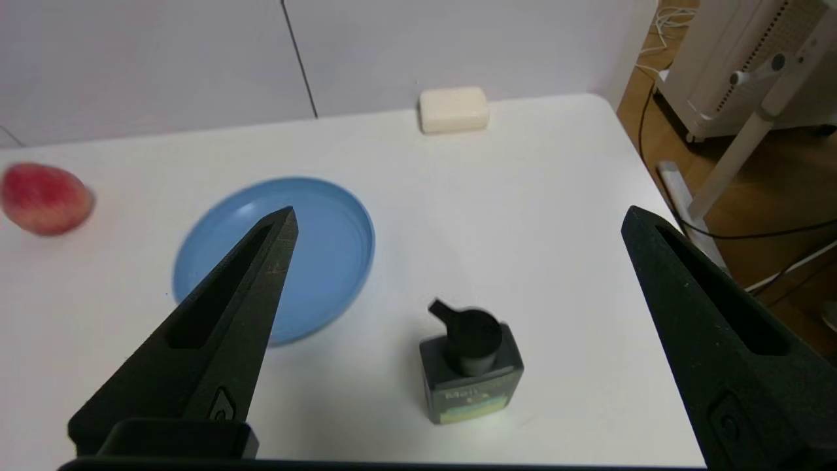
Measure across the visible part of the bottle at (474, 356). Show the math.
True size ~ 6.2 cm
Opposite edges: (422, 364), (518, 351)
Size in pixels = sqrt((518 - 422)**2 + (364 - 351)**2) = 97 px
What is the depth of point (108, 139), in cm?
58.5
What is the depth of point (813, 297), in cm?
115.0
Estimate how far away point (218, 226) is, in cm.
46.3
